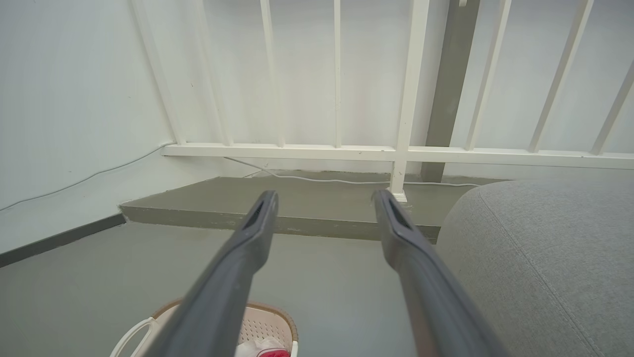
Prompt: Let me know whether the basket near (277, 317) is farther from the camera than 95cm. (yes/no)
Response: No.

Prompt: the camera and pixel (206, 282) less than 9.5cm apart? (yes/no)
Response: Yes.

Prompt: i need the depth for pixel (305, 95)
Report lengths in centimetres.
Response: Roughly 96.1cm from the viewpoint.

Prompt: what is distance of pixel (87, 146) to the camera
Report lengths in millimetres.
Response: Estimated at 758mm.

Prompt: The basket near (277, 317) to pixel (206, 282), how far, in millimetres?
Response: Straight line: 440mm.

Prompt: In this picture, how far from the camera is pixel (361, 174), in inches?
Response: Roughly 40.3in from the viewpoint.

